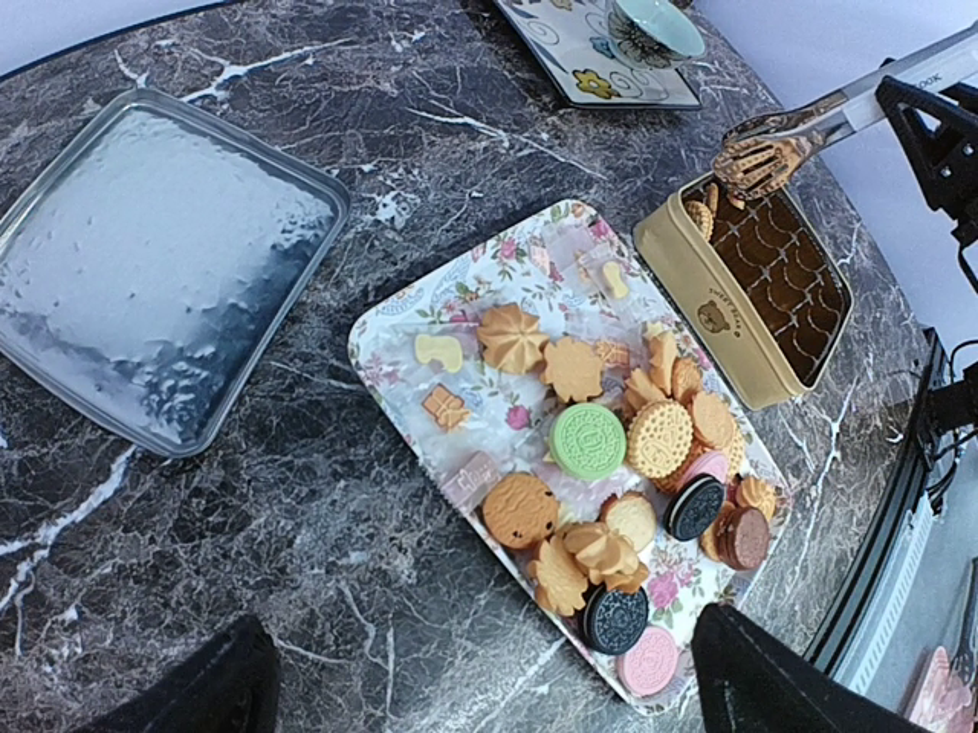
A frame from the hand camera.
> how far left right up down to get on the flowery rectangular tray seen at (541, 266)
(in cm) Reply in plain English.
Jog 3.9 centimetres right and 1.1 centimetres up.
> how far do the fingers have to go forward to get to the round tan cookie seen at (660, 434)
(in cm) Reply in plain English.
18.8 centimetres.
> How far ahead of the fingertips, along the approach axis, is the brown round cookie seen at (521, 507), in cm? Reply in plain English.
I'd say 15.4 centimetres.
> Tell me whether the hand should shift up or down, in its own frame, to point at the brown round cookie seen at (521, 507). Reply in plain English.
For pointing at the brown round cookie seen at (521, 507), the required vertical shift in the gripper's own frame is down.
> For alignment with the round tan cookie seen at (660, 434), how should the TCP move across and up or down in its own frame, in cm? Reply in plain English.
The sideways and vertical offset from the gripper's axis to the round tan cookie seen at (660, 434) is 10.4 centimetres right and 6.6 centimetres down.
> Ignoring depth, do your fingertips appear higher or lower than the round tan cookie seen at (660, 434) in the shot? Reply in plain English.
In the shot, the fingertips appear lower than the round tan cookie seen at (660, 434).
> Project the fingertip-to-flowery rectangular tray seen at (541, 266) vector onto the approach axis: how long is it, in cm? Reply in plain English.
I'd say 27.5 centimetres.
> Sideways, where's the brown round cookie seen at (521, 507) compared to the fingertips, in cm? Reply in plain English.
For the brown round cookie seen at (521, 507): 2.1 centimetres right.
